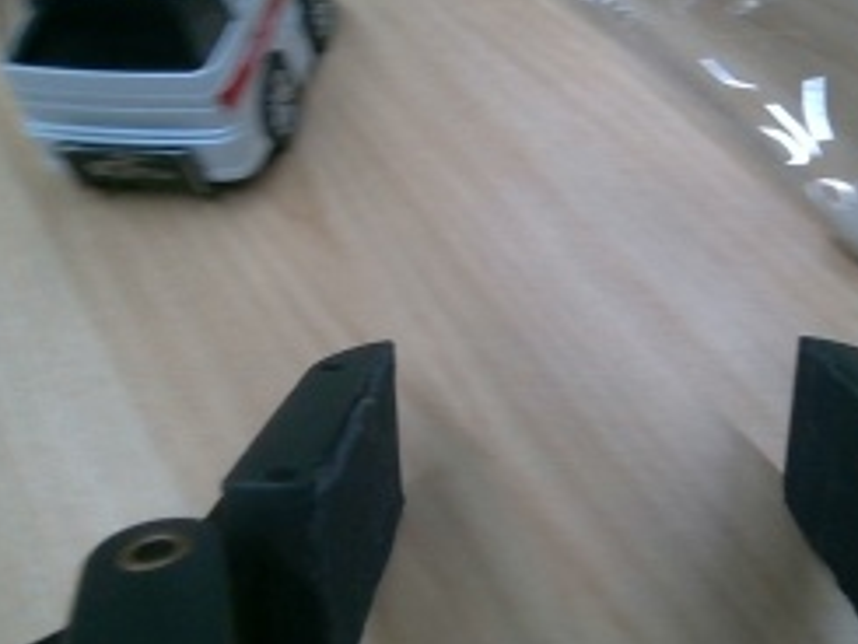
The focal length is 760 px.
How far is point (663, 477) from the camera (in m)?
0.11
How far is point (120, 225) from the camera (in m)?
0.14
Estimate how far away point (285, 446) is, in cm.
6.8
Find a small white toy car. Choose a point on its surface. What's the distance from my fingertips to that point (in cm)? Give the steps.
Where the fingertips would meet: at (591, 386), depth ≈ 11.2 cm
Small white toy car: at (162, 19), depth ≈ 11.8 cm
Ahead = object depth − fingertip depth = 11.8 − 11.2 = 0.6 cm
Right of the fingertips ≈ -6.6 cm
Down from the fingertips ≈ -5.7 cm
Straight-line distance = √(ahead² + right² + down²) = √(0.6² + (-6.6)² + (-5.7)²) = 8.7 cm
